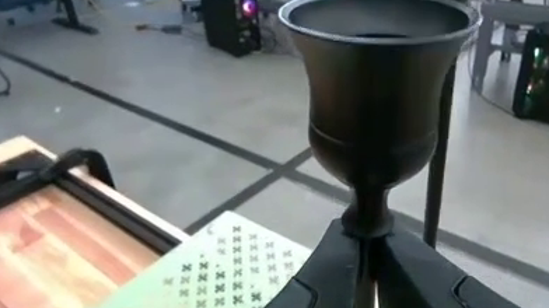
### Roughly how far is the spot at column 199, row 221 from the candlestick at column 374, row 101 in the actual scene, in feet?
6.1

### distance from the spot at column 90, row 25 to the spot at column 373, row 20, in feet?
16.1

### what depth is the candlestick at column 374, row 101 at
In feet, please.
0.3

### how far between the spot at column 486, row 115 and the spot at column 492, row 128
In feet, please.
0.5

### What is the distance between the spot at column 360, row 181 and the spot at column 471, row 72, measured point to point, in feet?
9.5

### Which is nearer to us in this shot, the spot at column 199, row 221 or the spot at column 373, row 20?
spot at column 373, row 20

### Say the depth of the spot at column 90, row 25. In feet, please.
14.9

